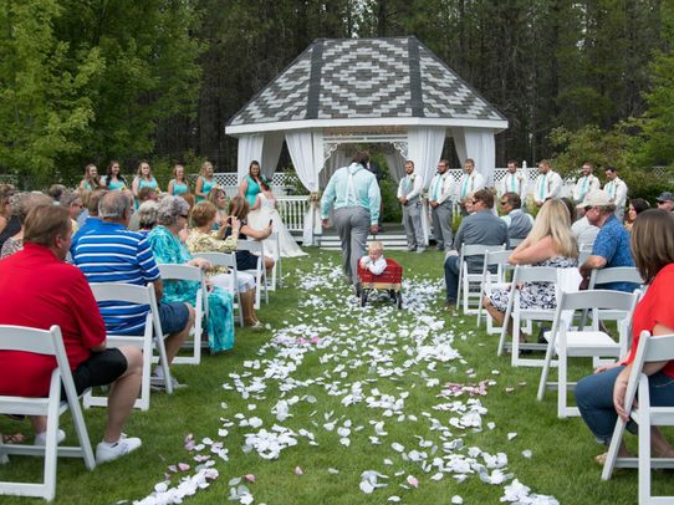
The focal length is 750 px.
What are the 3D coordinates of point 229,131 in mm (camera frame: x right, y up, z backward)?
(-2818, 3177, -19503)

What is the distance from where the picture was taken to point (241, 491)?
3.90 meters

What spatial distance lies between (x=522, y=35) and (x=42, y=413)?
3793 centimetres

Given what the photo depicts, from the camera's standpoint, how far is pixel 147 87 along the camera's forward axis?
2457 cm

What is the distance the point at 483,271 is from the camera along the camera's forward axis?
905 cm

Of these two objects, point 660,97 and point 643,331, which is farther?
point 660,97

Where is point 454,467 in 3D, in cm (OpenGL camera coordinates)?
(66, -120, -421)

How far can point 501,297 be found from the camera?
24.1 feet

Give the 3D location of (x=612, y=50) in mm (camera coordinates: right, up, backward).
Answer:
(13961, 10242, -37607)

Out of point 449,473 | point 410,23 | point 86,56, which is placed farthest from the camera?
point 410,23

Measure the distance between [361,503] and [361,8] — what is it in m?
35.2

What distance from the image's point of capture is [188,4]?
96.4 ft

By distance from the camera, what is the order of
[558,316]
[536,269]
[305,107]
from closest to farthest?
[558,316] → [536,269] → [305,107]

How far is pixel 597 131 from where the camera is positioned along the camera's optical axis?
22911 mm

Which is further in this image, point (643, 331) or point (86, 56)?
point (86, 56)

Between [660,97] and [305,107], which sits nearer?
[305,107]

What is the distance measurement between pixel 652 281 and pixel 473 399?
206 centimetres

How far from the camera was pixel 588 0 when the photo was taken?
37461 millimetres

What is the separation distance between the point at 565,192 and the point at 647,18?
845 inches

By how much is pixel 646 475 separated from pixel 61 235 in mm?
3236

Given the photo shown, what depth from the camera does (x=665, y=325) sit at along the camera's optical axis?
3.63m

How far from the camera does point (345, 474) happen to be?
13.7ft

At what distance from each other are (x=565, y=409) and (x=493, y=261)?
292cm
